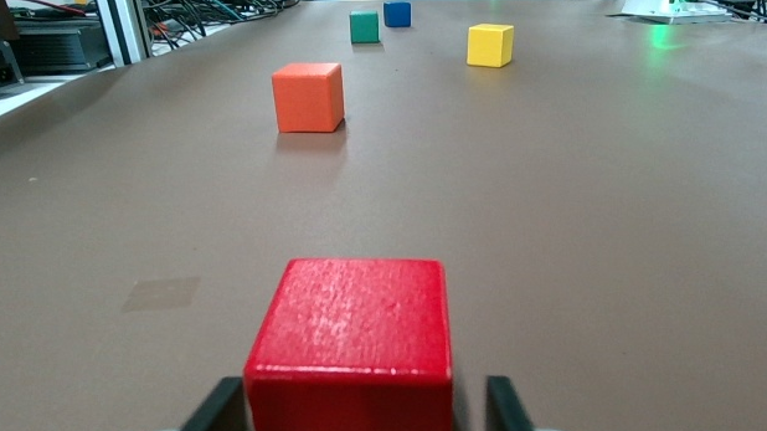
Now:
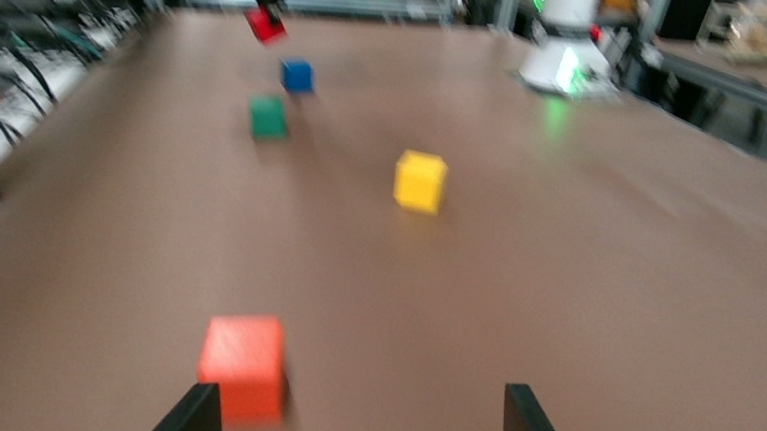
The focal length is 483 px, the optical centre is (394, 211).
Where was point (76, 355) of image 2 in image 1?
[197, 109]
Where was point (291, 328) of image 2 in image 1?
[356, 104]
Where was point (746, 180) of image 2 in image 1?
out of view
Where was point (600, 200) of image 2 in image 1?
[680, 64]
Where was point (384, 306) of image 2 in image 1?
[438, 99]
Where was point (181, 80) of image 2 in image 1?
[302, 25]
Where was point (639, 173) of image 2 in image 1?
[736, 53]
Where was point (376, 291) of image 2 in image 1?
[433, 94]
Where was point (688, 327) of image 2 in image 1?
[749, 115]
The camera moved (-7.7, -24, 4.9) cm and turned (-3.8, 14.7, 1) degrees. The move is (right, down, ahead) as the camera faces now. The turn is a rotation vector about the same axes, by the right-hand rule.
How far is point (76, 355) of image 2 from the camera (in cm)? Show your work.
Match in image 1: (197, 109)
Lens distortion: small
With the camera's turn undone = (197, 109) rotated by (3.8, -14.7, -1) degrees = (23, 61)
Shift in y = 61 - 355 = -294 px
Pixels from centre = 61 - 211 = -150 px
Depth = (focal length * move down - pixels from centre * move ahead) / shift = (483 * (-24) - (-150) * 4.9) / (-294) = (-11592 - (-735)) / (-294) = -10857 / (-294) = 36.9 cm
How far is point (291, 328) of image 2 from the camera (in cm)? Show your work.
Match in image 1: (356, 104)
Lens distortion: small
With the camera's turn undone = (356, 104) rotated by (3.8, -14.7, -1) degrees = (222, 64)
Shift in y = 64 - 328 = -264 px
Pixels from centre = 64 - 211 = -147 px
Depth = (focal length * move down - pixels from centre * move ahead) / shift = (483 * (-24) - (-147) * 4.9) / (-264) = (-11592 - (-720.3)) / (-264) = -10871.7 / (-264) = 41.2 cm
